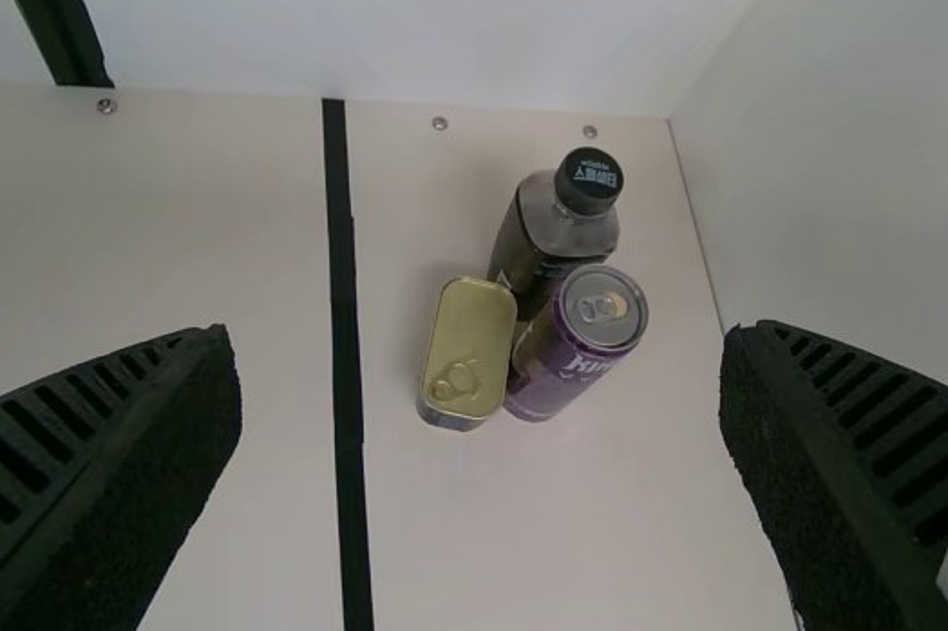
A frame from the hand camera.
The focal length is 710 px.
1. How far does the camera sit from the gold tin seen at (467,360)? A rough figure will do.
Approximately 48 centimetres.
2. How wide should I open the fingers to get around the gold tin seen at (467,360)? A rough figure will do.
Approximately 5 centimetres.
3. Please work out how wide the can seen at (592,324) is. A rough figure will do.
Approximately 5 centimetres.
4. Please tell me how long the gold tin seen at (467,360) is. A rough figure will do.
Approximately 10 centimetres.
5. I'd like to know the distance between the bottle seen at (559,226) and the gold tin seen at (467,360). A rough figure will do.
Approximately 11 centimetres.
